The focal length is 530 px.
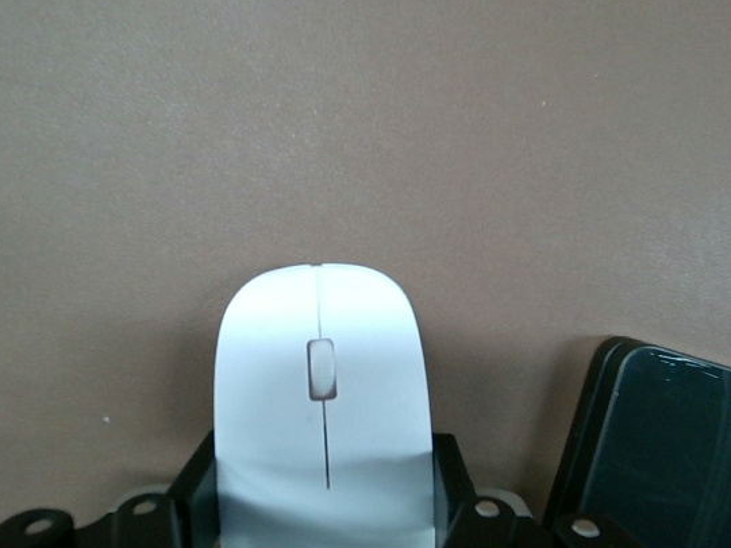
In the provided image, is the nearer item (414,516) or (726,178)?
(414,516)

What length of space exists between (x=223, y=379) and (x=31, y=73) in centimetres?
10.4

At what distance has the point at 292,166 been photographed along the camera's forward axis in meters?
0.157

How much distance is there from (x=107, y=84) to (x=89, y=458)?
11.0cm

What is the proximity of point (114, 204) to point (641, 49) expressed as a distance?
17.2 centimetres

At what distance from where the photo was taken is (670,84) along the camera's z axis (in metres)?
0.169

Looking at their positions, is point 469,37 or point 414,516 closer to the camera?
point 414,516

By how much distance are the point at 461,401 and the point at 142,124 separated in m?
0.129

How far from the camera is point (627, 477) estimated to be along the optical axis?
0.528 ft

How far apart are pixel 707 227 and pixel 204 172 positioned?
164mm

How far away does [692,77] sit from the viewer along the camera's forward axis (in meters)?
0.170

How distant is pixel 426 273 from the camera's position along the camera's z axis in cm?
16.4

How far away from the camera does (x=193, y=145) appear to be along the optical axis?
15.3 cm

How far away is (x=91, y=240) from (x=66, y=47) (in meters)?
0.056

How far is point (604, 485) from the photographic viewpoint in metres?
0.160

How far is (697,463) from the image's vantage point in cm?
16.3

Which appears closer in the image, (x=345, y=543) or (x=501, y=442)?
(x=345, y=543)

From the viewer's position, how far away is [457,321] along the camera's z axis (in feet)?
0.544

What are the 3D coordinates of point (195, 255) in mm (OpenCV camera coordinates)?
(-51, -5, 155)

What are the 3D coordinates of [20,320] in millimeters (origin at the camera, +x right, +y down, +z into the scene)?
(-100, 13, 150)

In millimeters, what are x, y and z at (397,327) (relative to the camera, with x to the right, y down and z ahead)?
(9, 14, 143)
